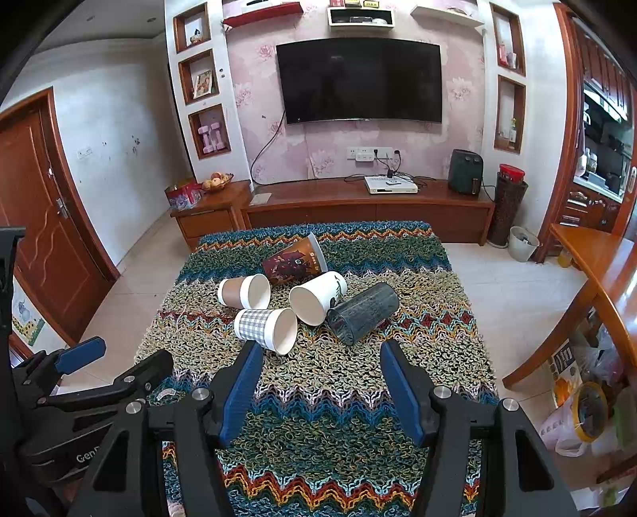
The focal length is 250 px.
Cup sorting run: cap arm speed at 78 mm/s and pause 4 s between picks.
> What's the length of the vector from point (366, 158) to the brown-sleeved paper cup at (244, 291)?
around 166.3 centimetres
> Tell me how far into the scene the checked paper cup at (264, 329) sits, measured from the camera.
around 33.0 centimetres
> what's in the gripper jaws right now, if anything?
nothing, jaws are empty
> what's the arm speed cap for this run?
The arm speed is capped at 78 mm/s.
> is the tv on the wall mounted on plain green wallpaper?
No, the wallpaper behind the TV is pink with a floral pattern.
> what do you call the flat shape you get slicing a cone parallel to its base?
Slicing a cone parallel to its base gives a circle.
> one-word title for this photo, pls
Cups
